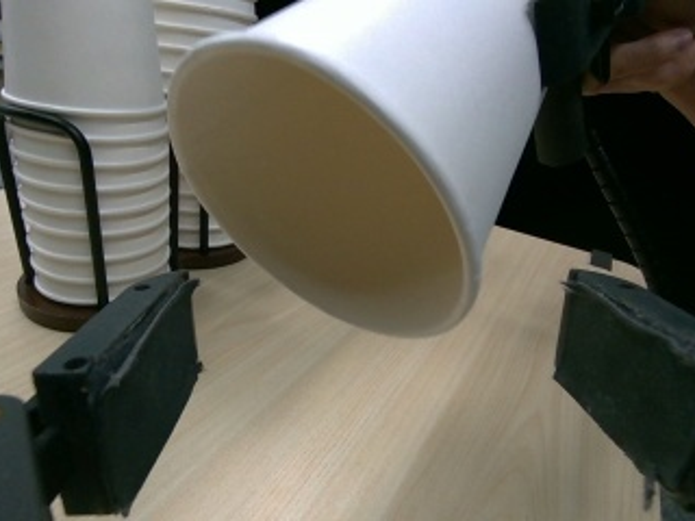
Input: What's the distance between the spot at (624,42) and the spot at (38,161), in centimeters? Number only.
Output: 28.6
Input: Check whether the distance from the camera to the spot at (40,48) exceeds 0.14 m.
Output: yes
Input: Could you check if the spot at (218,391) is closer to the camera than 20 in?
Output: yes
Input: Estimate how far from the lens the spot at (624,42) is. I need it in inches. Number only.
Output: 8.3
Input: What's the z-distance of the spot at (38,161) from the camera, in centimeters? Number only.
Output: 23.5
